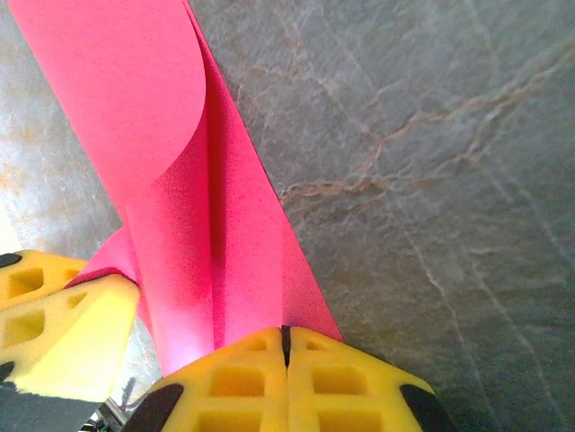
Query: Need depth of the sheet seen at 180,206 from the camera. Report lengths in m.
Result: Approximately 0.094 m.
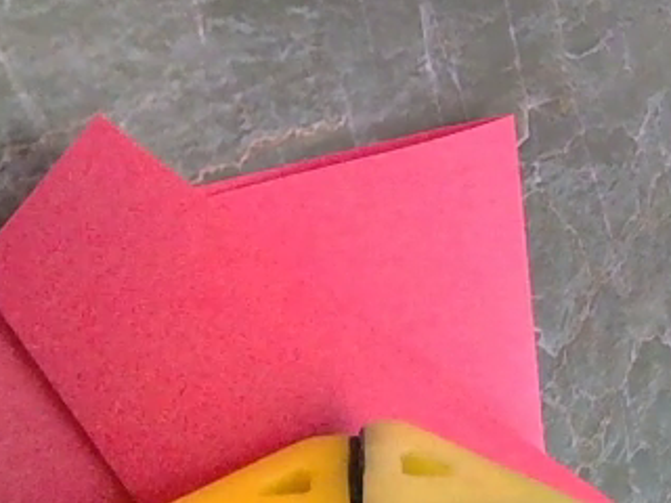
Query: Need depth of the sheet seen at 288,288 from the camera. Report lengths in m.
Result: Approximately 0.084 m.
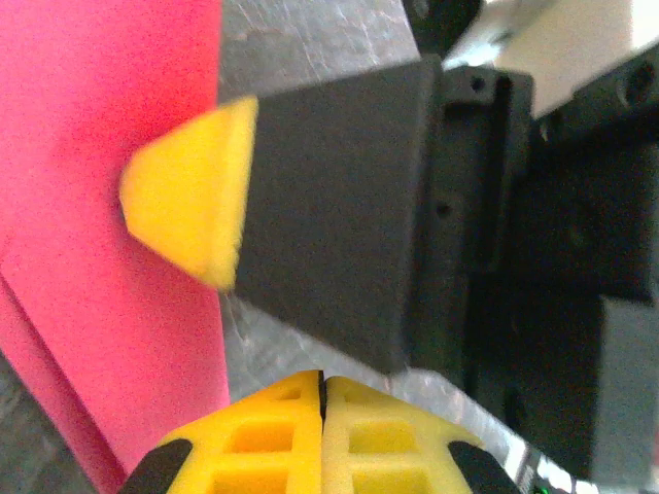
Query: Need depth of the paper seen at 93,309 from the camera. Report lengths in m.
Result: Approximately 0.088 m.
